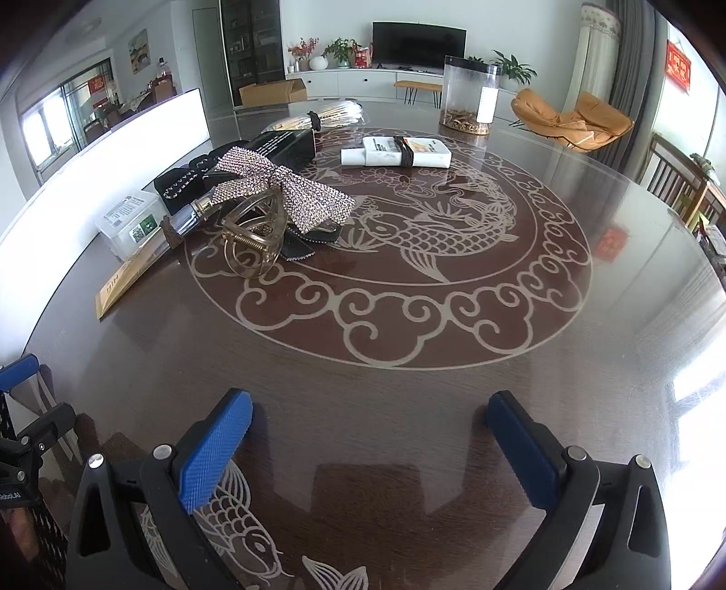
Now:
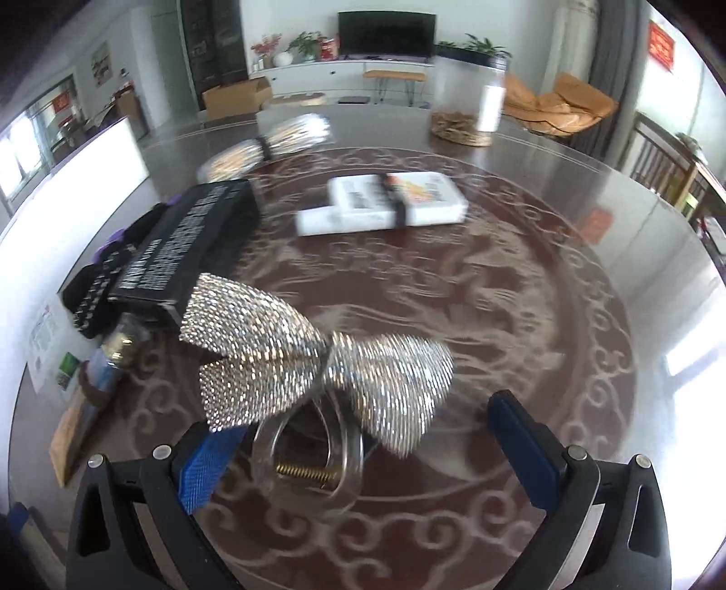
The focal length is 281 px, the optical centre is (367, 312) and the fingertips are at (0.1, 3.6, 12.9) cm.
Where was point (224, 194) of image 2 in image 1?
[290, 134]
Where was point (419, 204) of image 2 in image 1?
[420, 152]
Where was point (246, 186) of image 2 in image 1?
[307, 132]
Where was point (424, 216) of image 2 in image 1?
[423, 160]
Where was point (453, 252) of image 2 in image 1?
[442, 180]
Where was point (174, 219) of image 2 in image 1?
[253, 145]
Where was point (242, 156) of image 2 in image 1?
[297, 123]
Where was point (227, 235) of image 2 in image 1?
[293, 155]
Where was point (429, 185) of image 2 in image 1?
[428, 145]
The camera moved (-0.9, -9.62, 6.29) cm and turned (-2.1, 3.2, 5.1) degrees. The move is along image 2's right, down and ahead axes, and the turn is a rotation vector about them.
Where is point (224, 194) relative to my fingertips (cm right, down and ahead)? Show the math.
Same point in image 1: (290, 134)
Lens distortion: too large to triangulate
Estimated depth ≈ 14.8 cm
Right of the camera ≈ -9.0 cm
Down from the camera ≈ -7.4 cm
From the fingertips = (right, down, depth) − fingertips = (-9.0, -7.4, 14.8) − (0.1, 3.6, 12.9) = (-9.1, -11.0, 1.9) cm
Between the fingers? no
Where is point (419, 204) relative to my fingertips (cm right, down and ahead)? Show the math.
Same point in image 1: (420, 152)
Lens distortion: too large to triangulate
Estimated depth ≈ 16.4 cm
Right of the camera ≈ 3.3 cm
Down from the camera ≈ -6.7 cm
From the fingertips = (right, down, depth) − fingertips = (3.3, -6.7, 16.4) − (0.1, 3.6, 12.9) = (3.2, -10.3, 3.5) cm
Between the fingers? no
